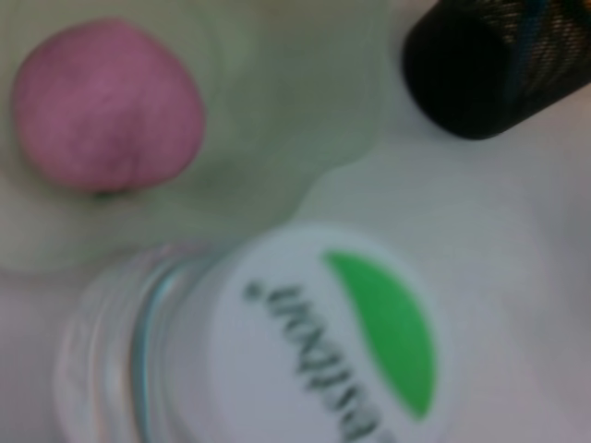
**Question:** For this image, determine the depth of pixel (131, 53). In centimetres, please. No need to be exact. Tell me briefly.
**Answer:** Estimated at 19 cm.

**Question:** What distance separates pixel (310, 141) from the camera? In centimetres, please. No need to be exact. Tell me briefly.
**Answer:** Roughly 28 cm.

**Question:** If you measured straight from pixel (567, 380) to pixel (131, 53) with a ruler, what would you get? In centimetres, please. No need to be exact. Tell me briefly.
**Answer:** approx 27 cm

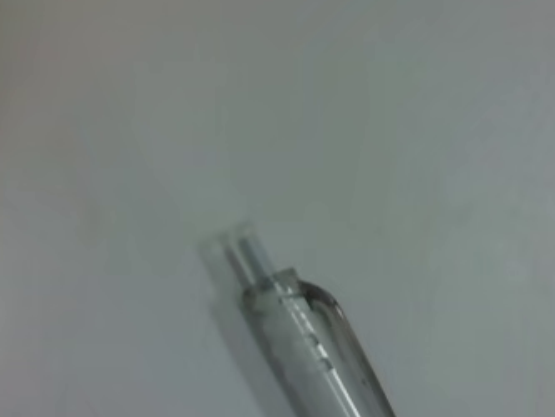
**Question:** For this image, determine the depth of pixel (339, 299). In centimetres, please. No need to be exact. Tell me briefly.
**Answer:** Estimated at 19 cm.

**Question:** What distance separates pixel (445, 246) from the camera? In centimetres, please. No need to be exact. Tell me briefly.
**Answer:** Roughly 20 cm.

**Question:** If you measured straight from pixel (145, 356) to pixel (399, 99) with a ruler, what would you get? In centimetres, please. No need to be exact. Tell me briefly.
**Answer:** approx 7 cm

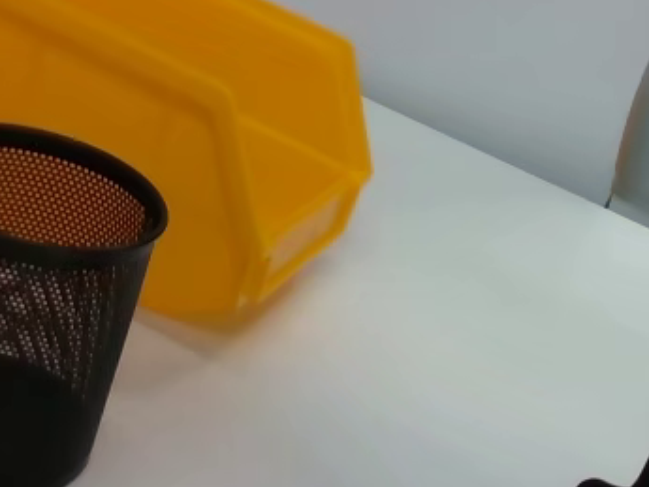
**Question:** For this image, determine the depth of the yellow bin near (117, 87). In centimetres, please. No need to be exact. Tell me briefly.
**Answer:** Estimated at 49 cm.

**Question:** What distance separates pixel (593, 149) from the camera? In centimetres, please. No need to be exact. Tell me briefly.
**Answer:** Roughly 89 cm.

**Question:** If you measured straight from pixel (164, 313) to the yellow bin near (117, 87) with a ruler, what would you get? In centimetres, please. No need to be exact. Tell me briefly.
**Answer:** approx 10 cm

